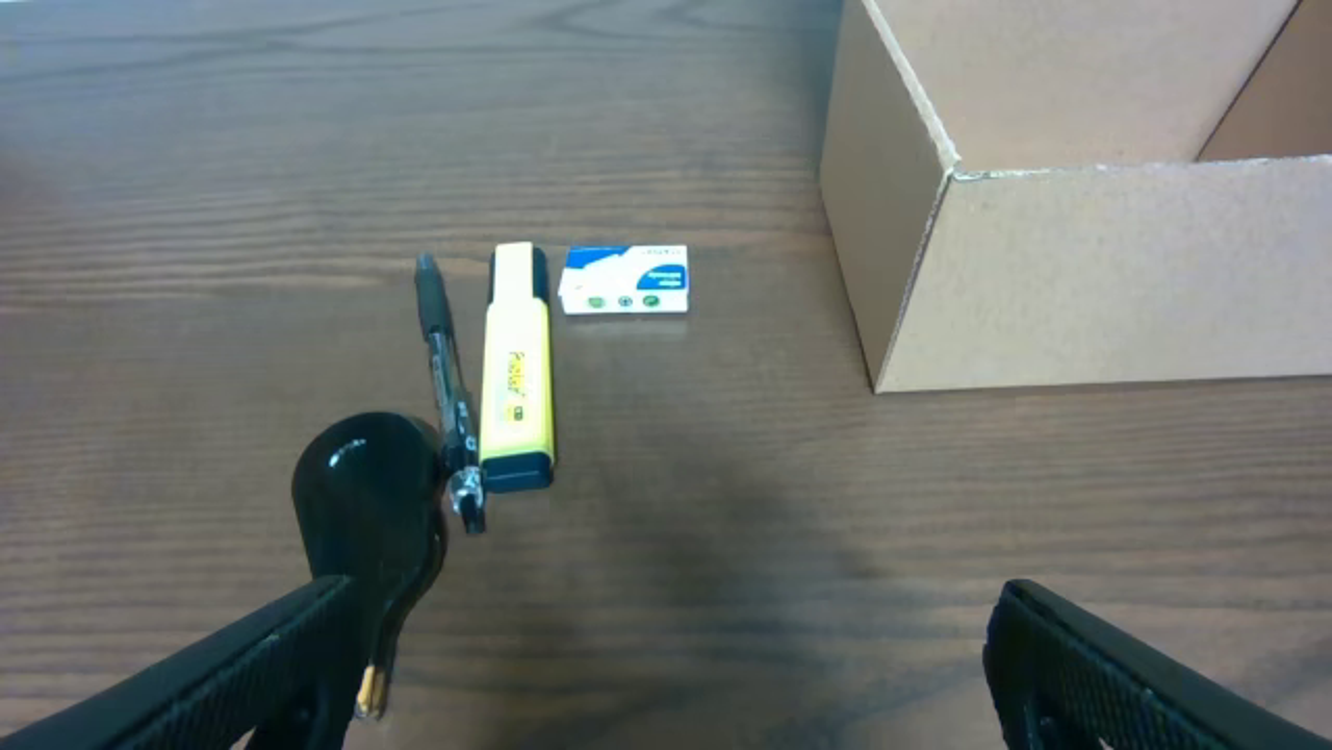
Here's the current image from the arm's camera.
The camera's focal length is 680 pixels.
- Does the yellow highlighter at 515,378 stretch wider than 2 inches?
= No
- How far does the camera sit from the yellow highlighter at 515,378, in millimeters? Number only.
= 249
